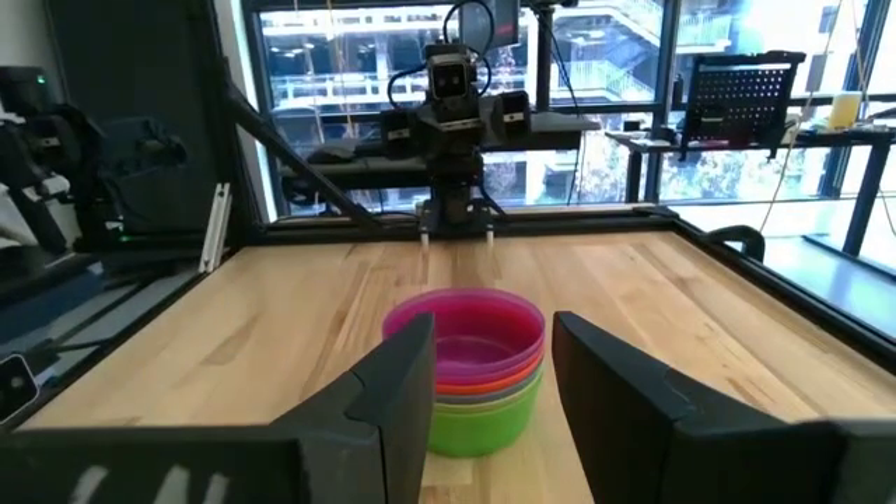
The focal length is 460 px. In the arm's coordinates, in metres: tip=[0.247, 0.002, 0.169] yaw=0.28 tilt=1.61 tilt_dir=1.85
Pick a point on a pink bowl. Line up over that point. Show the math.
Pink bowl: pixel (490, 322)
Spot straight below the gripper: below the picture
Gap right in the picture ≈ 0.016 m
Gap up in the picture ≈ 0.245 m
Picture right, in the arm's axes = (cos(yaw), sin(yaw)) = (cos(0.28), sin(0.28)) = (0.961, 0.276)
Picture up, in the arm's axes = (-sin(yaw), cos(yaw)) = (-0.276, 0.961)
Move = gap right × picture right + gap up × picture up = 0.016 × (0.961, 0.276) + 0.245 × (-0.276, 0.961) = (-0.052, 0.240) m
Target = tip + move = (0.247, 0.002) + (-0.052, 0.240) = (0.195, 0.242) m
Length of the move = √((-0.052)² + 0.240²) = 0.246 m
Lined up already (within 0.02 m)? 0.246 ≥ 0.02, so no
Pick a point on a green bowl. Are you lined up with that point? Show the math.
Green bowl: pixel (468, 434)
Spot straight below the gripper: below the picture
Gap right in the picture ≈ -0.005 m
Gap up in the picture ≈ 0.154 m
Picture right, in the arm's axes = (cos(yaw), sin(yaw)) = (cos(0.28), sin(0.28)) = (0.961, 0.276)
Picture up, in the arm's axes = (-sin(yaw), cos(yaw)) = (-0.276, 0.961)
Move = gap right × picture right + gap up × picture up = -0.005 × (0.961, 0.276) + 0.154 × (-0.276, 0.961) = (-0.047, 0.147) m
Target = tip + move = (0.247, 0.002) + (-0.047, 0.147) = (0.200, 0.149) m
Length of the move = √((-0.047)² + 0.147²) = 0.154 m
Lined up (within 0.02 m)? 0.154 ≥ 0.02, so no
